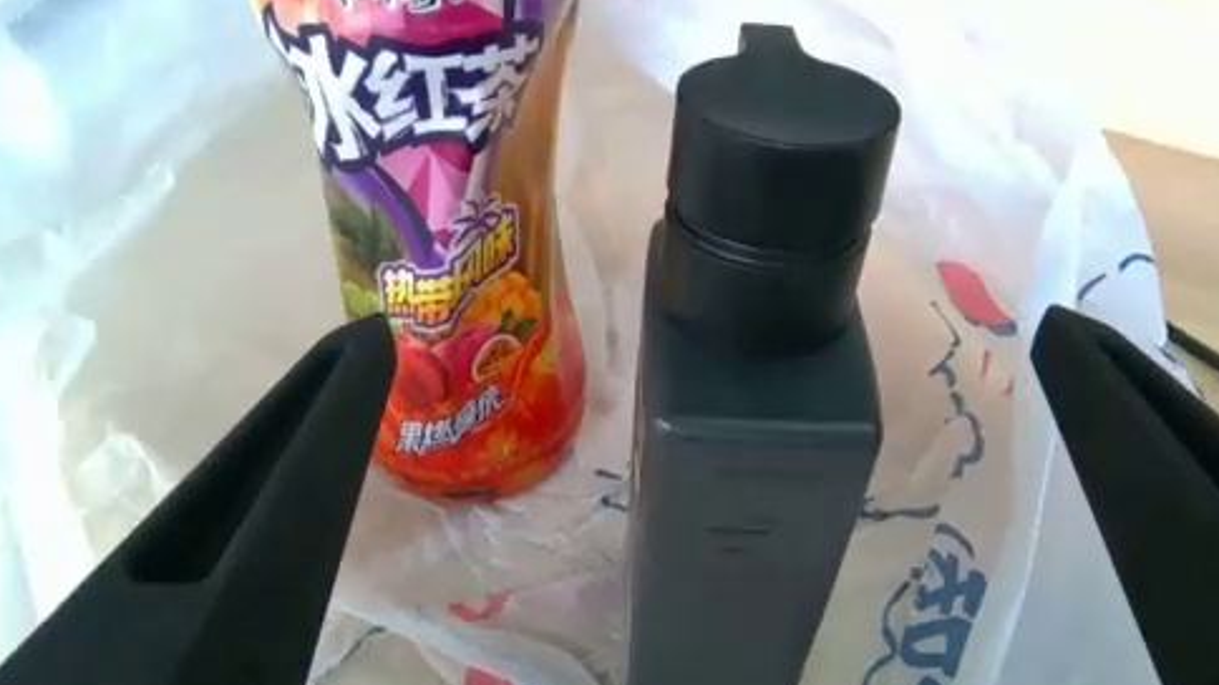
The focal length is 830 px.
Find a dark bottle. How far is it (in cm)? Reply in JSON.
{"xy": [754, 399], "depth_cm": 11.1}
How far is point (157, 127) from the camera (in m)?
0.176
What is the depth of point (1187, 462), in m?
0.090
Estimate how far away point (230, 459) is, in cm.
8.8
